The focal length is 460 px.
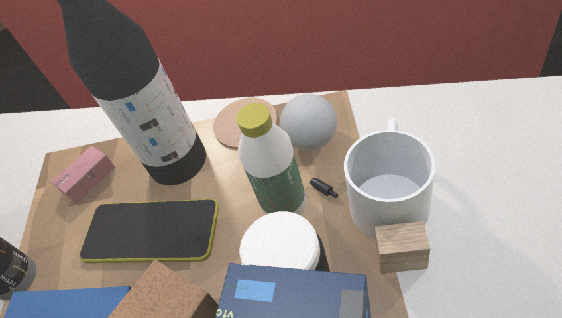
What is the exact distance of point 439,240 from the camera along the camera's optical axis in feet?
1.50

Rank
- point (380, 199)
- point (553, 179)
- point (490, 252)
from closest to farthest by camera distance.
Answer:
point (380, 199), point (490, 252), point (553, 179)

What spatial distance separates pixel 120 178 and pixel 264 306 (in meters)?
0.38

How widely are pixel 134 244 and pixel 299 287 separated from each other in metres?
0.29

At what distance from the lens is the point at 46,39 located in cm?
95.3

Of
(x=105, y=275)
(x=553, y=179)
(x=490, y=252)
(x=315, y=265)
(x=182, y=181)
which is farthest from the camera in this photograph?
(x=182, y=181)

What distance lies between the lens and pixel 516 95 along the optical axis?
54.8 centimetres

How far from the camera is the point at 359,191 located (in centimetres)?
41.8

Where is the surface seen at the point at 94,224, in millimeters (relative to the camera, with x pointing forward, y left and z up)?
(541, 219, -77)

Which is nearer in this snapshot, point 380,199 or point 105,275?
point 380,199

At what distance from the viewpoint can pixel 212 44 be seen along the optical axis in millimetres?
919

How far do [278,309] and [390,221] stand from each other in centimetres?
19.6

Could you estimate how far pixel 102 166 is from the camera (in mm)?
584

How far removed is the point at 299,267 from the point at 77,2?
28.6cm

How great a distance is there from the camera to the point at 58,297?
0.44m

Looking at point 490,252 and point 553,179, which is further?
point 553,179

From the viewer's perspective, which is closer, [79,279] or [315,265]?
[315,265]

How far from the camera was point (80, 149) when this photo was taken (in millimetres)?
635

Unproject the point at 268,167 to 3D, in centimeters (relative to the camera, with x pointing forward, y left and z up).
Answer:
(42.3, 1.1, -0.8)

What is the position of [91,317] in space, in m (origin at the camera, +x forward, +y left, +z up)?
(0.425, 0.175, -0.147)

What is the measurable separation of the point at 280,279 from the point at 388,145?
0.23m

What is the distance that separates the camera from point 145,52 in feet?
1.44

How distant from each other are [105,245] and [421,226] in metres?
0.34
